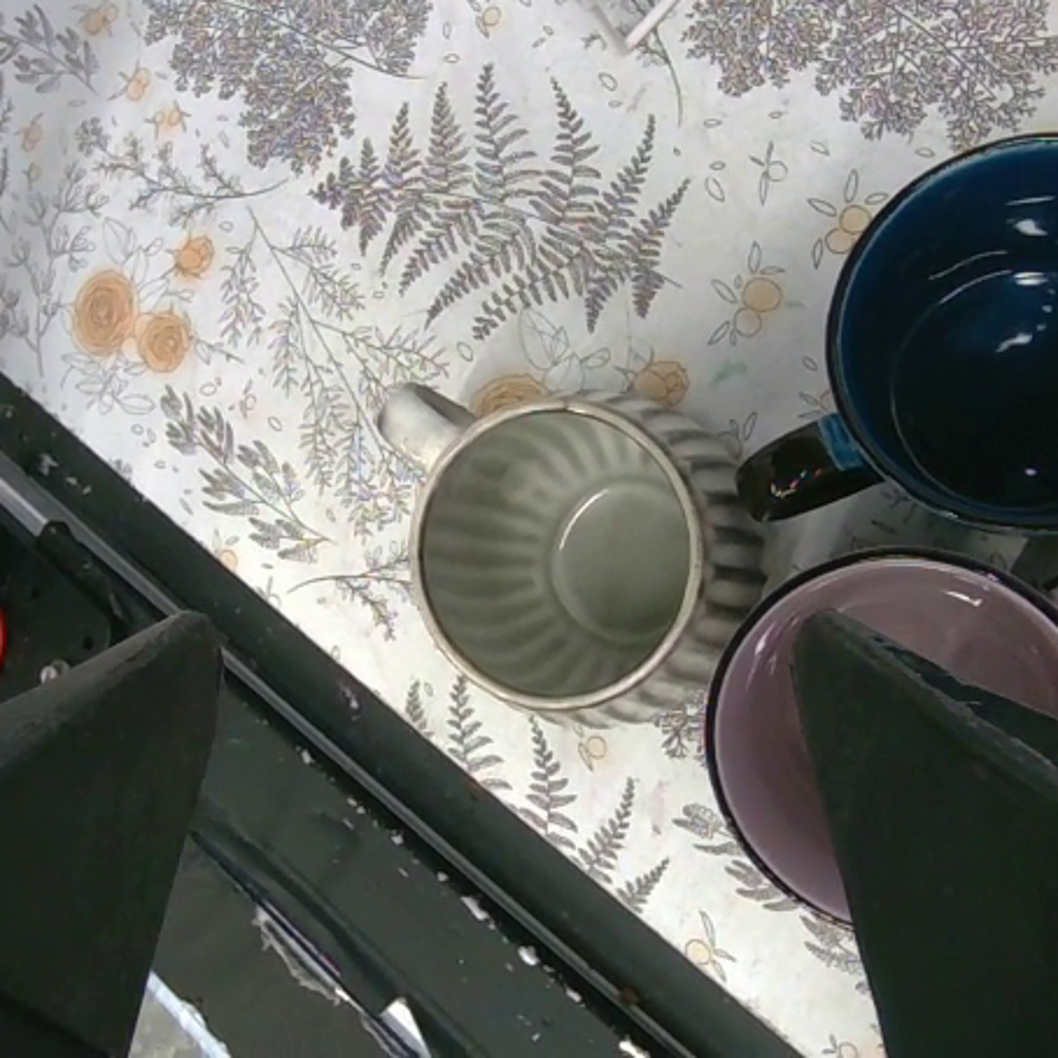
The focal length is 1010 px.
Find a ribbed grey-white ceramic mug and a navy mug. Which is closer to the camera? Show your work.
Ribbed grey-white ceramic mug: pixel (586, 534), depth ~ 35.0 cm
Navy mug: pixel (1054, 306), depth ~ 28.8 cm
Comparison: 28.8 < 35.0
Closer: navy mug
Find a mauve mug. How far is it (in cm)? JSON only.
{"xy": [1012, 637], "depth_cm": 22.5}
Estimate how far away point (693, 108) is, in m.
0.348
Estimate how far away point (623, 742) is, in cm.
34.4
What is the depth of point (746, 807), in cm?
24.3
